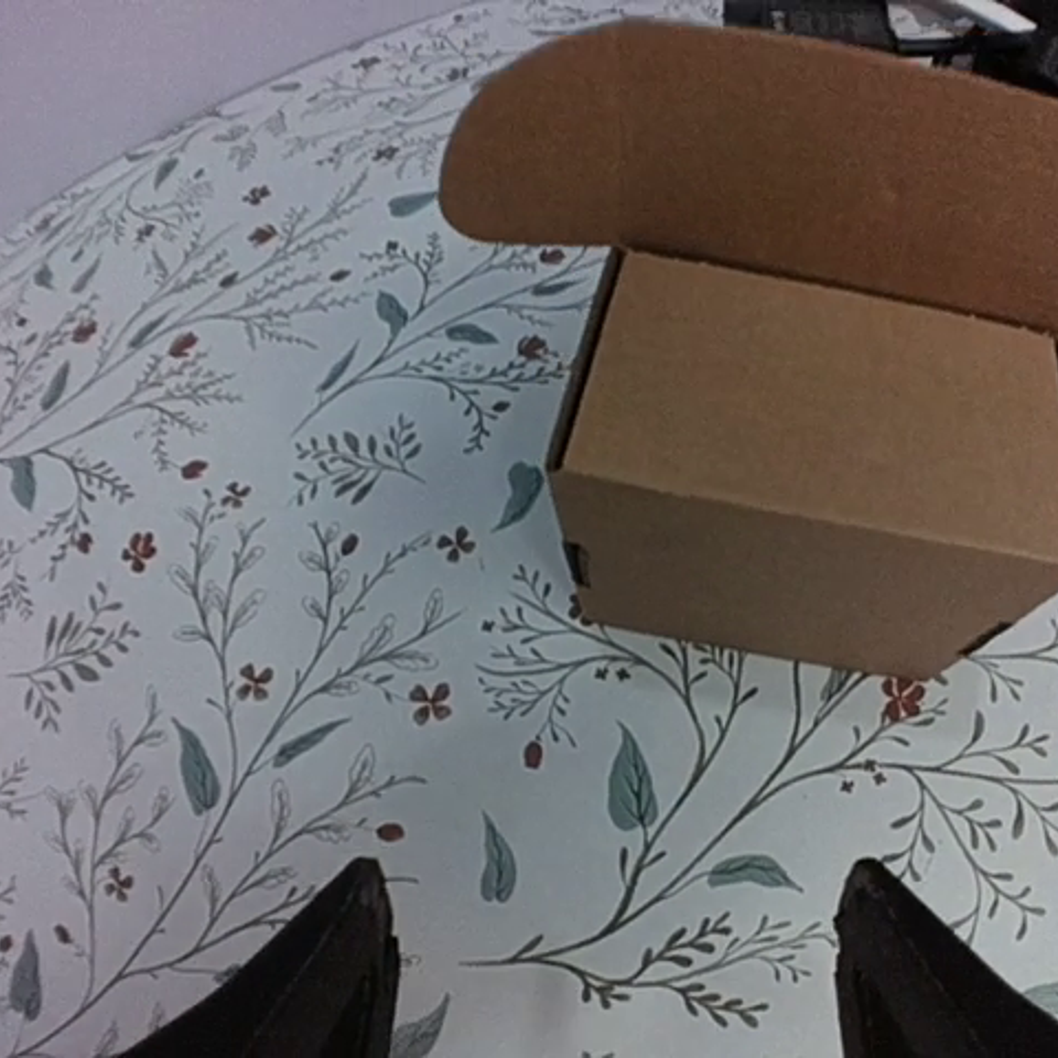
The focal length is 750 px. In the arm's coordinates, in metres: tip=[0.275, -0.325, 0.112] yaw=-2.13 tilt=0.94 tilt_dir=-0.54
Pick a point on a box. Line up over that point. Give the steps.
Box: at (818, 446)
Where the gripper would land: (622, 903)
Offset right in the image ≈ 0.038 m
Offset up in the image ≈ 0.083 m
Image right, in the arm's axes = (cos(yaw), sin(yaw)) = (cos(-2.13), sin(-2.13)) = (-0.531, -0.848)
Image up, in the arm's axes = (-sin(yaw), cos(yaw)) = (0.848, -0.531)
Move = offset right × image right + offset up × image up = 0.038 × (-0.531, -0.848) + 0.083 × (0.848, -0.531) = (0.050, -0.076) m
New position = tip + move = (0.275, -0.325) + (0.050, -0.076) = (0.325, -0.401) m
Distance to move = √(0.050² + (-0.076)²) = 0.091 m
Already lined up (within 0.02 m)? 0.091 ≥ 0.02, so no
